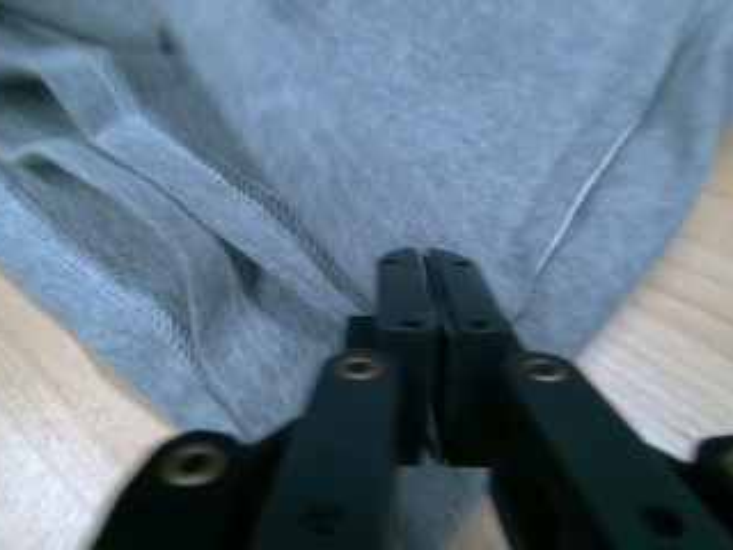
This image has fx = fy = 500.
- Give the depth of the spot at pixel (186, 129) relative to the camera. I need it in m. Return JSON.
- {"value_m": 0.138}
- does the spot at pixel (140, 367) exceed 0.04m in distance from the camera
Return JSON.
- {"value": true}
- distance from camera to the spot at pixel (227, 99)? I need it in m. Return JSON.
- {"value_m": 0.133}
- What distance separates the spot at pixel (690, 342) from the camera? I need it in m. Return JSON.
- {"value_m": 0.126}
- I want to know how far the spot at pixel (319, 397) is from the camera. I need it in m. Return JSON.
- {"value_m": 0.065}
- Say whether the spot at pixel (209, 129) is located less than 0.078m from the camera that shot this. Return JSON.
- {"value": false}
